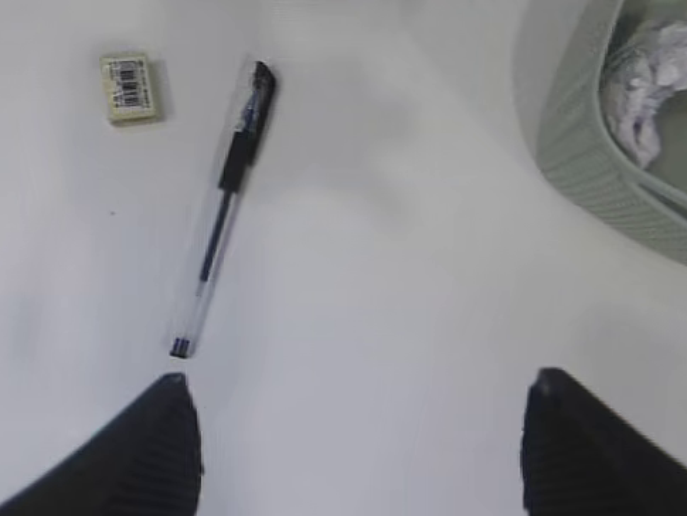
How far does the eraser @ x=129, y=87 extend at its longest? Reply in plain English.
The longest visible dimension of the eraser @ x=129, y=87 is 1.4in.
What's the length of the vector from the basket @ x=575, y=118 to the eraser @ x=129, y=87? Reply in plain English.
The vector from the basket @ x=575, y=118 to the eraser @ x=129, y=87 has a length of 8.1in.
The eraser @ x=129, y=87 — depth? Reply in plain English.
The eraser @ x=129, y=87 has a depth from the camera of 13.1in.
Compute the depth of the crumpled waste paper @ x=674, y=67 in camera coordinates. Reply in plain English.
Along the camera's viewing axis, the crumpled waste paper @ x=674, y=67 is 12.6in out.
